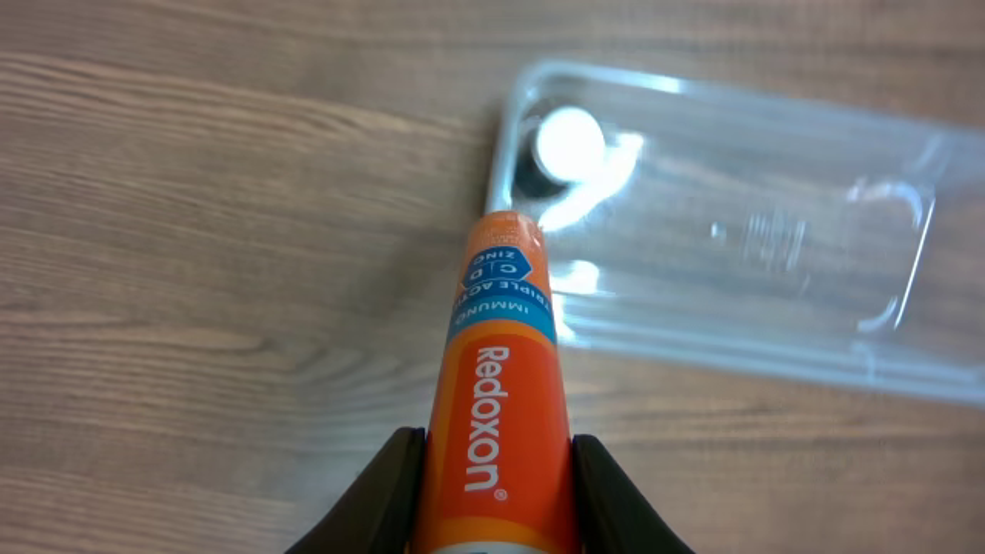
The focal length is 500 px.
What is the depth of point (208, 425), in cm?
35.0
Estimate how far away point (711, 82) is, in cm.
32.7
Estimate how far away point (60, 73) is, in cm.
30.9
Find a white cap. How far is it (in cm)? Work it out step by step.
Position in the image: (570, 140)
Edge pixels: (552, 112), (585, 179)
Size in the image = sqrt((585 - 552)^2 + (179 - 112)^2) = 75 px
Real size: about 3.2 cm
Depth = focal length * real size / size in the image = 500 * 3.2 / 75 = 21.3 cm
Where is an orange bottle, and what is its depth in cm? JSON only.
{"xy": [497, 491], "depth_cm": 7.1}
